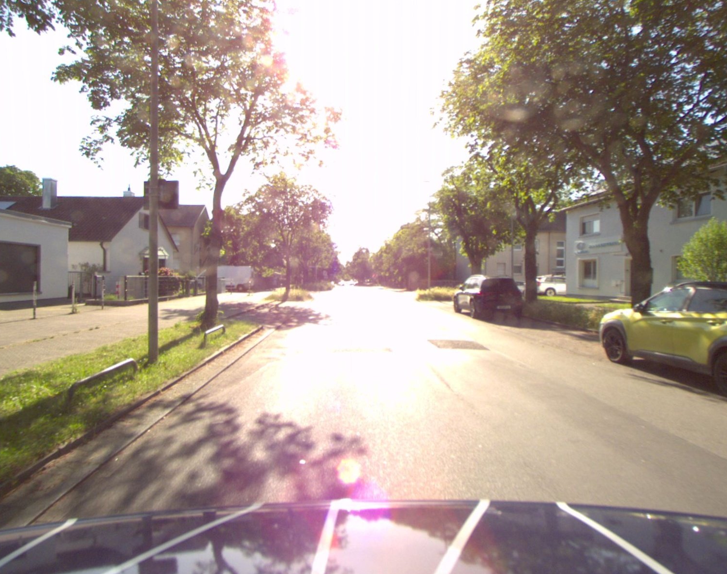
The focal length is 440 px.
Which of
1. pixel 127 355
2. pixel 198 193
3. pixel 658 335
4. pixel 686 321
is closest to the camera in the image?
pixel 686 321

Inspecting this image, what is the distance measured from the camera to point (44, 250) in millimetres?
16739

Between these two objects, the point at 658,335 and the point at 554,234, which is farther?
the point at 554,234

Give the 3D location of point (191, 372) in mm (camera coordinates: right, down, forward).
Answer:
(-2842, 1383, 6970)

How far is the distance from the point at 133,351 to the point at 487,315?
14.7 metres

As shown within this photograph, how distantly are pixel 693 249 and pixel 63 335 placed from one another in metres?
24.8

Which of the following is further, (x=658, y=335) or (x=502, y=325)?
(x=502, y=325)

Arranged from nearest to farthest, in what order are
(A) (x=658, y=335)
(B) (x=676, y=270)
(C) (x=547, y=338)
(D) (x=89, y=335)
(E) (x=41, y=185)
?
(A) (x=658, y=335) → (D) (x=89, y=335) → (C) (x=547, y=338) → (B) (x=676, y=270) → (E) (x=41, y=185)

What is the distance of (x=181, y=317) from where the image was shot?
609 inches

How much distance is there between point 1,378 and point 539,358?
9.65 metres

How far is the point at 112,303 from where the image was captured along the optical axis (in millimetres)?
18070

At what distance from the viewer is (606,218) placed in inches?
1067

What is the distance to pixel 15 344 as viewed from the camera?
8982mm

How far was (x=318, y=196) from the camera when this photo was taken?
2827cm

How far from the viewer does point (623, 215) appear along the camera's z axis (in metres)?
11.7

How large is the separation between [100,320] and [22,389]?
9.05 metres

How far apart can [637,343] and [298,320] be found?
1118cm

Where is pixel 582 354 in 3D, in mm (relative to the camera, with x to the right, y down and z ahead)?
(4738, 1490, 10073)

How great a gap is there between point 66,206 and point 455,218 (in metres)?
23.5

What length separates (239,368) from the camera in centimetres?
808

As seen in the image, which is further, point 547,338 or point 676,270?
point 676,270

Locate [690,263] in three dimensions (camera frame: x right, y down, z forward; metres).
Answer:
(12.65, -0.93, 18.10)

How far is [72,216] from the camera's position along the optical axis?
77.6ft
